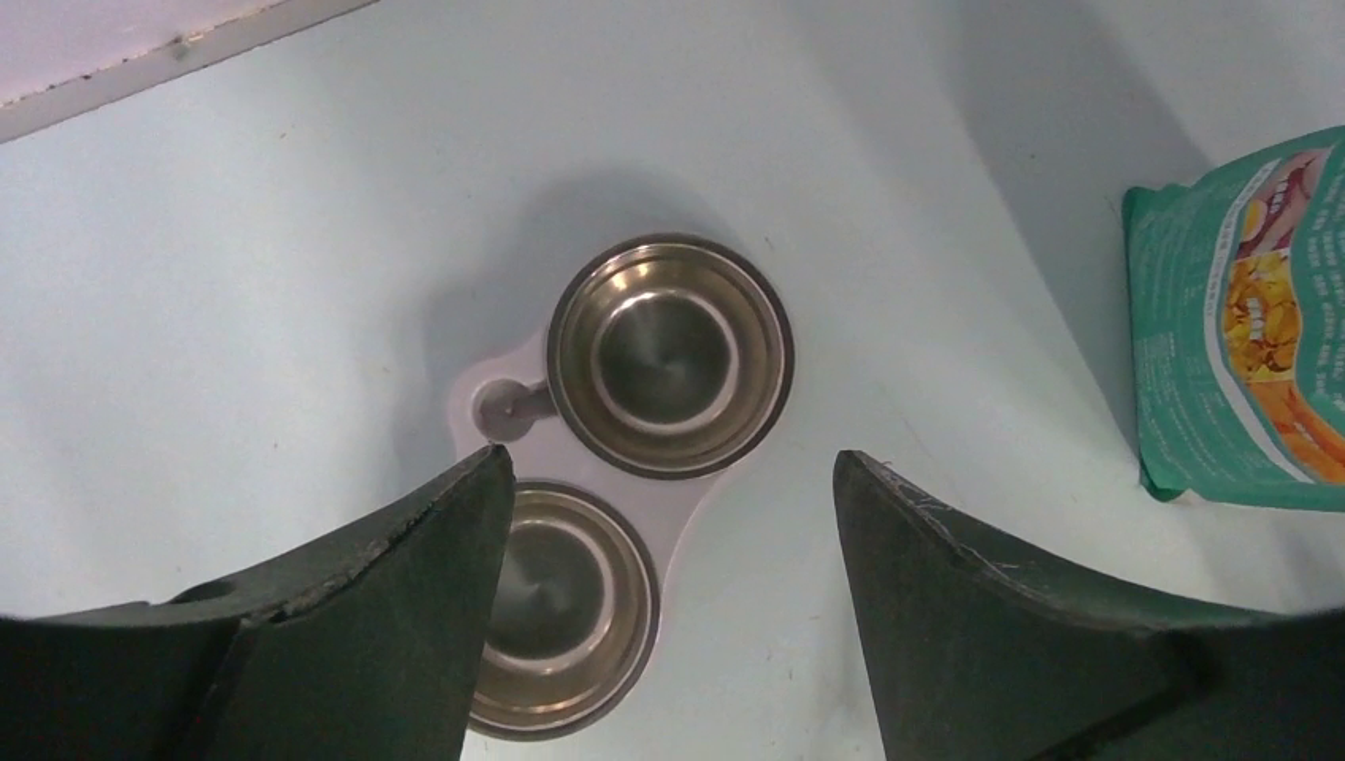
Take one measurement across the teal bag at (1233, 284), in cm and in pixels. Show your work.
Real size ≈ 18.6 cm
Edges: (1233, 162), (1233, 501)
Size in the image = 501 − 162 = 339 px
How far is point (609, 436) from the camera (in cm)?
37.3
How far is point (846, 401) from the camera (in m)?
0.43
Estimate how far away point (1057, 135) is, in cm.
45.7
